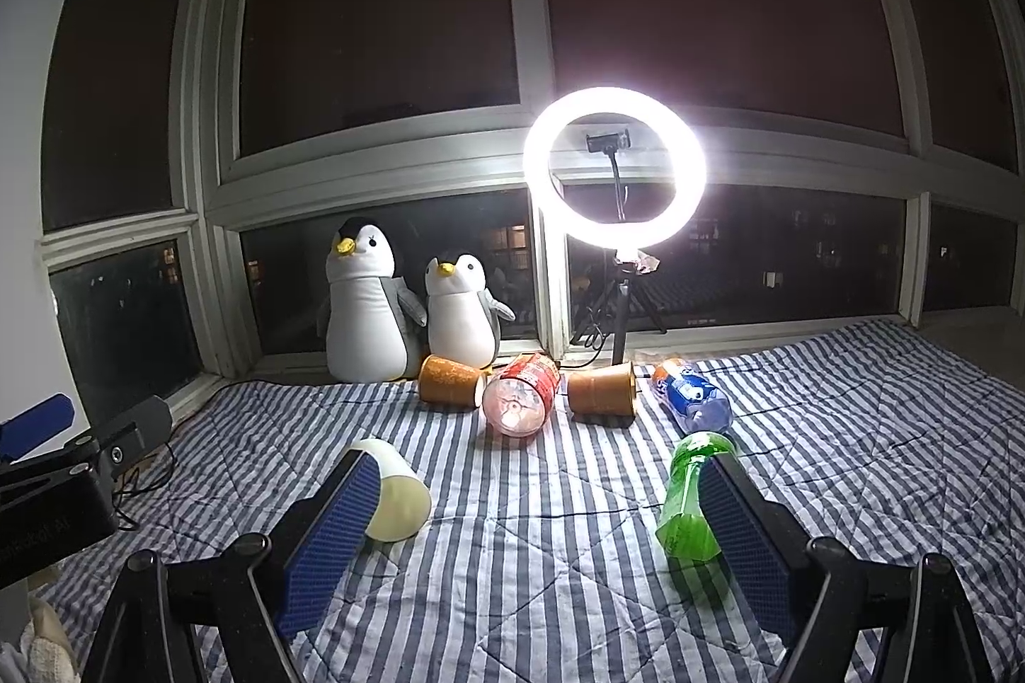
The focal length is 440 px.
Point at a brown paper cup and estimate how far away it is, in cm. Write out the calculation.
Location: (604, 391)
Opposite edges: (567, 389), (635, 389)
Size in the image = 635 - 567 = 68 px
Actual size: about 9.0 cm
Depth = focal length * actual size / size in the image = 440 * 9.0 / 68 = 58.2 cm
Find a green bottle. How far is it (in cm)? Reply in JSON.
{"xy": [682, 529], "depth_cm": 31.0}
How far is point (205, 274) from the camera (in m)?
0.736
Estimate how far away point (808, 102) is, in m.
0.683
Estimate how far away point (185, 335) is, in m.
0.727
